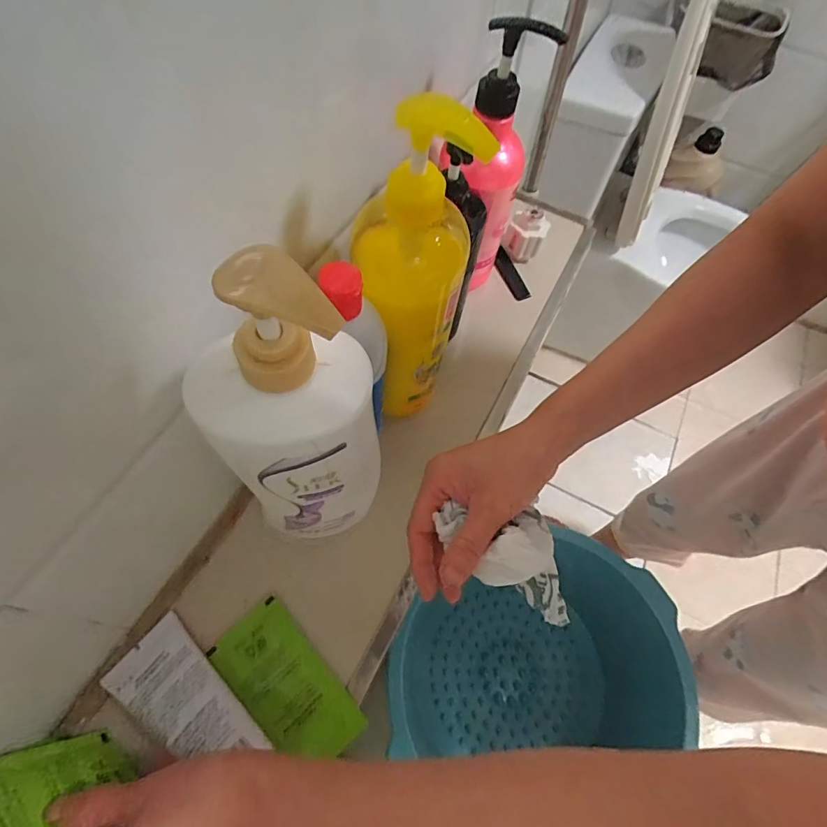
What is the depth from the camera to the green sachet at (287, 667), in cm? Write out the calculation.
Edge pixels: (238, 621), (338, 756)
Real size across the line of sight ≈ 12.5 cm
Size in the image = √((338 − 238)² + (756 − 621)²) = 168 px
Focal length ≈ 470 px
Depth = focal length × real size / size in the image = 470 × 12.5 / 168 = 35.0 cm
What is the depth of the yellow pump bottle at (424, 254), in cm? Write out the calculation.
Edge pixels: (465, 106), (386, 415)
Real size across the line of sight ≈ 23.7 cm
Size in the image = √((465 − 386)² + (415 − 106)²) = 319 px
Depth = focal length × real size / size in the image = 470 × 23.7 / 319 = 34.9 cm
